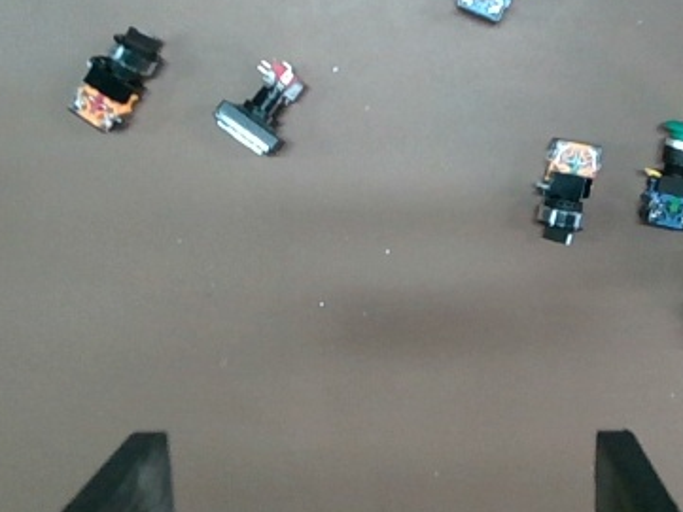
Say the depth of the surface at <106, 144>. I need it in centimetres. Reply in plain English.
I'd estimate 58.0 centimetres.

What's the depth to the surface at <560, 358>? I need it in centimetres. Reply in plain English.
That's 57.4 centimetres.

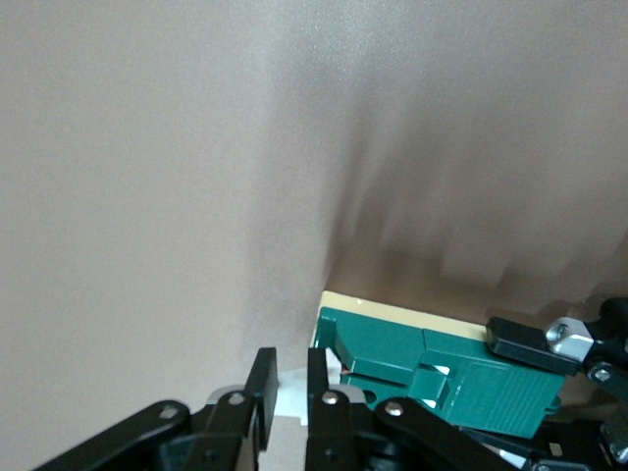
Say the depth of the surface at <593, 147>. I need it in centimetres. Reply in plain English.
I'd estimate 16.4 centimetres.

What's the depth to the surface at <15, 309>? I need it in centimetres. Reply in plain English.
That's 23.8 centimetres.

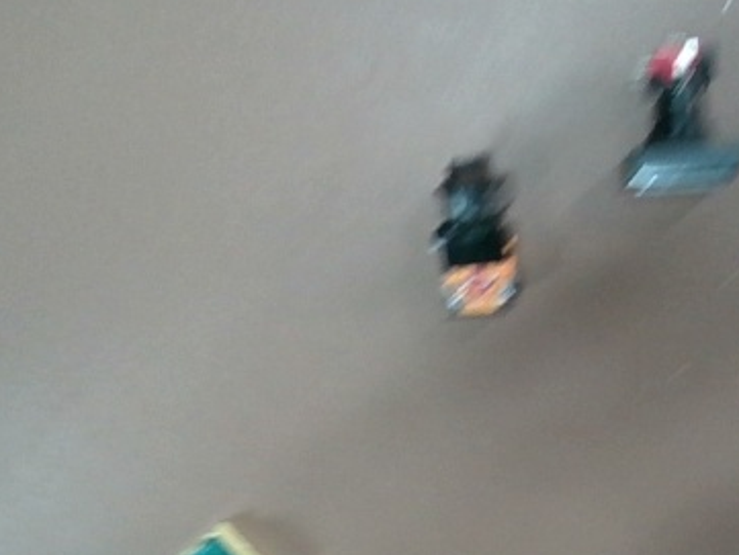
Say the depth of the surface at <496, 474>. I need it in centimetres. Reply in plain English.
I'd estimate 45.0 centimetres.

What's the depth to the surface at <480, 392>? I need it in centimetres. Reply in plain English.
That's 44.2 centimetres.

